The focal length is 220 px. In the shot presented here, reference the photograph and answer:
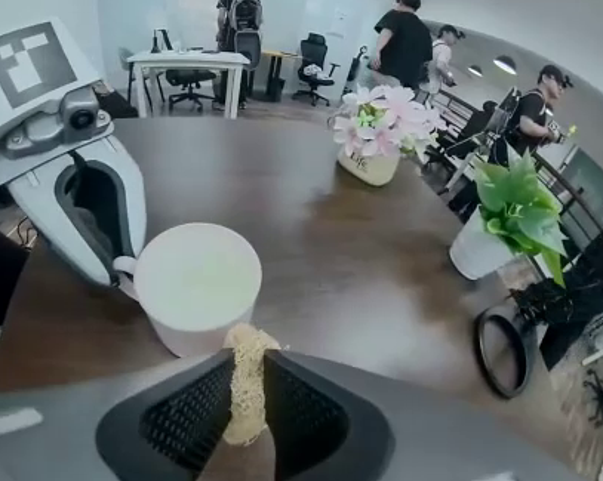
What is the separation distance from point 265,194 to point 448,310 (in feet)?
1.07

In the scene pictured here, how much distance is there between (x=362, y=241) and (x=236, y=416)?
0.949 feet

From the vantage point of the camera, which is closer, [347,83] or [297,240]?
[297,240]

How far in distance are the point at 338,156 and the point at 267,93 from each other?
11.791 feet

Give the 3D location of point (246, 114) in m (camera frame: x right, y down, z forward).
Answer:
(-0.663, -1.652, 2.636)

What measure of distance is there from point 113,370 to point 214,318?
0.13m

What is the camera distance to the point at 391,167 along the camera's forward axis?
0.46 meters

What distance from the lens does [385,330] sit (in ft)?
0.83

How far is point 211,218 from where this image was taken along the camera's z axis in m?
0.28

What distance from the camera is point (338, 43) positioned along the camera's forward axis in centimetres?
332.2

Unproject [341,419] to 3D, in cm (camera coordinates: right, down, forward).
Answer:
(1.3, 4.9, 5.3)

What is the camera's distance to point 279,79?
310.4 centimetres

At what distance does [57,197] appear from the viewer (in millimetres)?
92

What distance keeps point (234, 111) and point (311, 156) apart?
5.207 feet

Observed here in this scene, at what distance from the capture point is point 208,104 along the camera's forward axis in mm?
2683

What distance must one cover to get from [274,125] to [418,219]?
1.375ft

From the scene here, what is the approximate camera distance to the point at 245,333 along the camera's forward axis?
11.7cm

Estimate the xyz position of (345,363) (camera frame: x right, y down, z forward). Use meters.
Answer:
(0.048, 0.123, 0.214)

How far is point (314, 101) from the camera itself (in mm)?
3572

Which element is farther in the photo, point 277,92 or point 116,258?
point 277,92

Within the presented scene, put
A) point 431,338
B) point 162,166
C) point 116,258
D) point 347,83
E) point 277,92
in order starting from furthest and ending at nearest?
1. point 347,83
2. point 277,92
3. point 162,166
4. point 431,338
5. point 116,258

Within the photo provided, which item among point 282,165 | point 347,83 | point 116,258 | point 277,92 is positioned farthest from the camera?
point 347,83

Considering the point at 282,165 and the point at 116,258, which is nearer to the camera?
the point at 116,258
